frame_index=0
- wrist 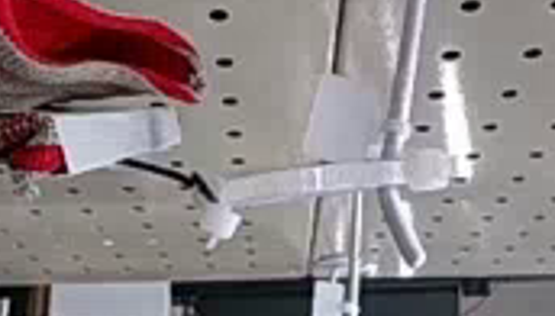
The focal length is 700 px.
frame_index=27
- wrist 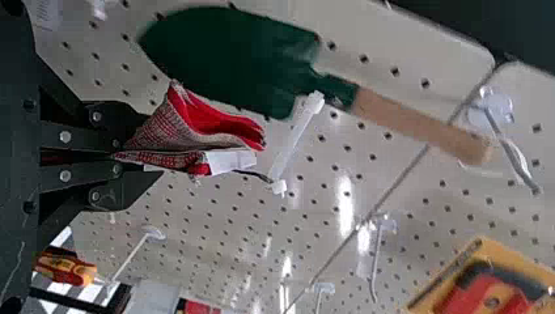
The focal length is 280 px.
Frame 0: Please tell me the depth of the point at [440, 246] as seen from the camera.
17.9 in
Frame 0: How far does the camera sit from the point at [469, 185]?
14.2 in
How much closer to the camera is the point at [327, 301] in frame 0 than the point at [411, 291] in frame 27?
4.4 in
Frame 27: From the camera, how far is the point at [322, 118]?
11.1 in
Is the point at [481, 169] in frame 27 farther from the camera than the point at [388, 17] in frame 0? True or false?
true
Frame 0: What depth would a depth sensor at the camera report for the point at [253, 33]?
9.2 in
